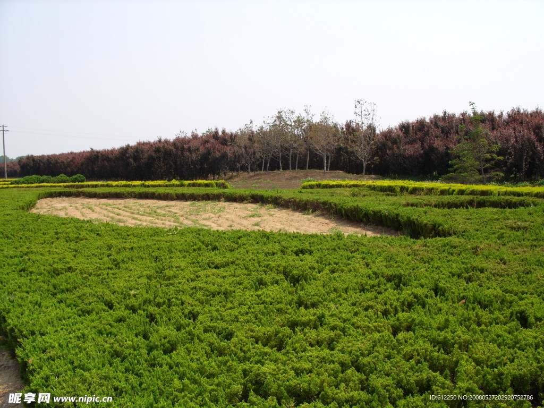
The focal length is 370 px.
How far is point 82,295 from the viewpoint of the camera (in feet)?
14.1

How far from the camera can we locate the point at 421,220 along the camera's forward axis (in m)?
7.30

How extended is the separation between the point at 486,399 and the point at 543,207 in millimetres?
6308

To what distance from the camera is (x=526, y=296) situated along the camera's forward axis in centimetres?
356

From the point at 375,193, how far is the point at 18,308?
36.5ft

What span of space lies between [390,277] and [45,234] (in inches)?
278

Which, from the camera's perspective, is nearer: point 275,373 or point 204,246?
point 275,373

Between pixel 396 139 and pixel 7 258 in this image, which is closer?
pixel 7 258

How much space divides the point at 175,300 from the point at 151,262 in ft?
5.41

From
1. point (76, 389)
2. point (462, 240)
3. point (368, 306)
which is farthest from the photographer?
point (462, 240)

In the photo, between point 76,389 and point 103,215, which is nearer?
point 76,389

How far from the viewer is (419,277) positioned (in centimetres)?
419

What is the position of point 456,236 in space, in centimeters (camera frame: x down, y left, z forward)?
(52, -301, 601)

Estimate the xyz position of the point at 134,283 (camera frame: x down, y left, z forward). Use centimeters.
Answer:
(98, 169, 452)

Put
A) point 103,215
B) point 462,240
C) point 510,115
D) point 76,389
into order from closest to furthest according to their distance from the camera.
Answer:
1. point 76,389
2. point 462,240
3. point 103,215
4. point 510,115

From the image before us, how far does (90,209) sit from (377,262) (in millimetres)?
13307

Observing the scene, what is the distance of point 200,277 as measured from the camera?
4.66 meters

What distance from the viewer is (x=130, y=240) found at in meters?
6.75

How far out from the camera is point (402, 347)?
114 inches

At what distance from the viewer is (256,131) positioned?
35.9m

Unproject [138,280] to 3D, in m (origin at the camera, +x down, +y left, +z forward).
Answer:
(0.96, 1.69, 4.64)

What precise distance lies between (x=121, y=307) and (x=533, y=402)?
367cm

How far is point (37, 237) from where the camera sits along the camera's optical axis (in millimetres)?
7477
